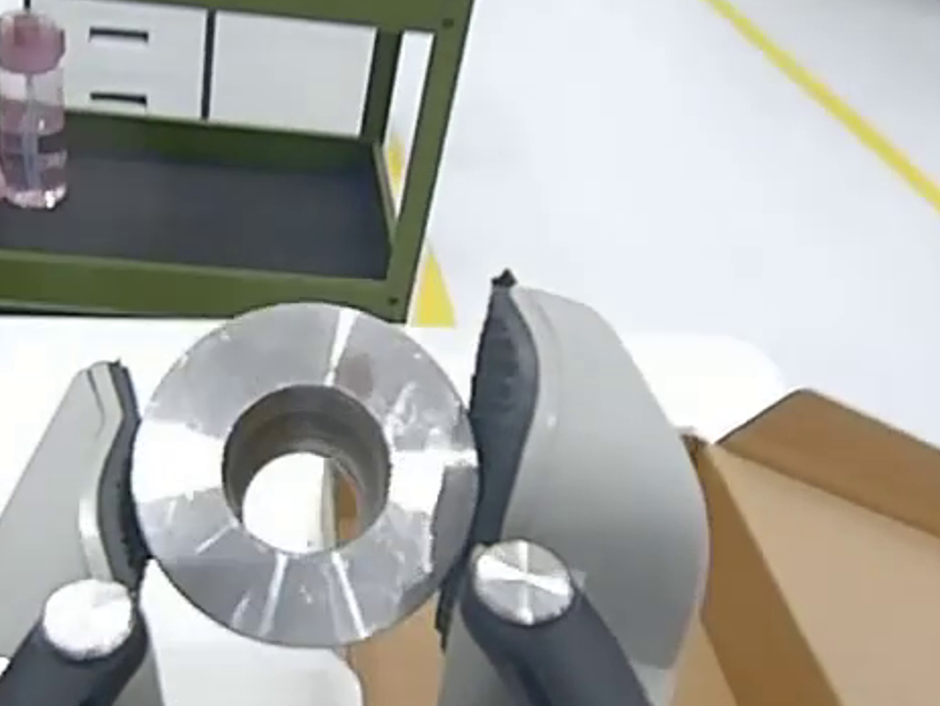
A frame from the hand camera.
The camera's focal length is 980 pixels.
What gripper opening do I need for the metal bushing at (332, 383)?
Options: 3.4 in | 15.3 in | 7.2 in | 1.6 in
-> 1.6 in
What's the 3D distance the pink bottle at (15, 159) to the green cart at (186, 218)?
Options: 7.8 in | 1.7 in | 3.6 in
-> 7.8 in
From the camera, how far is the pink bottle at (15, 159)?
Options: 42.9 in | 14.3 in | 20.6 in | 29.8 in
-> 42.9 in
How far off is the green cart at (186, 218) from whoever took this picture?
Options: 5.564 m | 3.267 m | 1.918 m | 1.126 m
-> 1.126 m
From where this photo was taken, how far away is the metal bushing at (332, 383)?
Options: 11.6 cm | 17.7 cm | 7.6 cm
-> 11.6 cm
